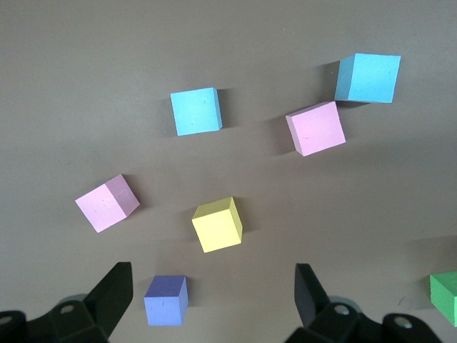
gripper nearer the yellow cube vs the light blue block near <367, 75>: The yellow cube.
lateral move to align with the pink block near <107, 205>: Left: 183 mm.
